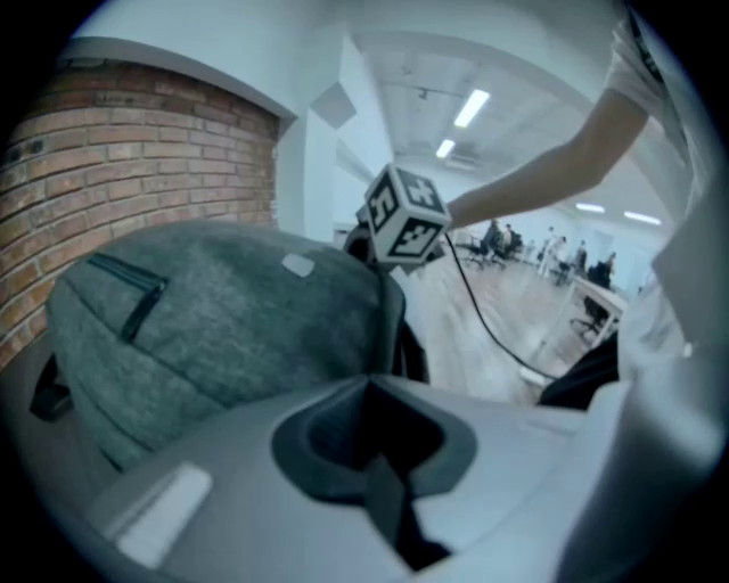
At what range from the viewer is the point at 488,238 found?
314.0 centimetres

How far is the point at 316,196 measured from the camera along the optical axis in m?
0.958

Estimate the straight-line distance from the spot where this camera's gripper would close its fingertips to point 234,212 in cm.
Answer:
89.8

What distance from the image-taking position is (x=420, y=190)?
0.148 meters

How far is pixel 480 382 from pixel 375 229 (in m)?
1.423

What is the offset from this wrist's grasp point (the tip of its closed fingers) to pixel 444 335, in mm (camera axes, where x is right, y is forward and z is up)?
(739, 1398, -349)

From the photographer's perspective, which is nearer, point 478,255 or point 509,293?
point 509,293

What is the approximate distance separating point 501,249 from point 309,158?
4.521 metres

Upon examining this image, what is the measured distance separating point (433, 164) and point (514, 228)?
9.290 ft

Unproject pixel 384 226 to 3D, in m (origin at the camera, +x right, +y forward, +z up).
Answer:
(0.018, 0.159, 0.065)

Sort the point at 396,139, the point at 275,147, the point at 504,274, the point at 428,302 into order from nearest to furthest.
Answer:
the point at 275,147
the point at 428,302
the point at 504,274
the point at 396,139

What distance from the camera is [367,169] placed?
2040 mm

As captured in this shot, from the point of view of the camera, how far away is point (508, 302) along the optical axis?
2075 mm

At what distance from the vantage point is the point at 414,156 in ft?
13.234

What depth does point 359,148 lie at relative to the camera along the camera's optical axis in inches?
60.79

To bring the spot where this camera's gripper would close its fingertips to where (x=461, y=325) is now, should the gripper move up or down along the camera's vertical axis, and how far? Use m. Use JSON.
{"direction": "down", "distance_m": 0.284}

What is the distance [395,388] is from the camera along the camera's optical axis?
81mm

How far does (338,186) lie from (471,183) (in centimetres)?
455.3

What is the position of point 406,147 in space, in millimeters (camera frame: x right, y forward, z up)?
(1132, 3880, 4071)

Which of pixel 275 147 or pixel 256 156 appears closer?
pixel 256 156

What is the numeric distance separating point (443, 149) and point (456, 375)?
15.754 ft

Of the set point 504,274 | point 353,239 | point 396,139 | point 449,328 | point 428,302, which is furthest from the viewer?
point 396,139

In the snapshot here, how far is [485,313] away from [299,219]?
2.146 meters

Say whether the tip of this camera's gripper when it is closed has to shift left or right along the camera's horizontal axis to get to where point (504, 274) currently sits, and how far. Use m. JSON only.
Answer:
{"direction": "right", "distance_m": 2.948}

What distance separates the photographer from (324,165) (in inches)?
36.98

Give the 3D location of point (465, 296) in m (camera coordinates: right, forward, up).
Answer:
(1.357, 2.143, -0.053)

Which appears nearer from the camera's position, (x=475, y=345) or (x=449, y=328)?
(x=475, y=345)
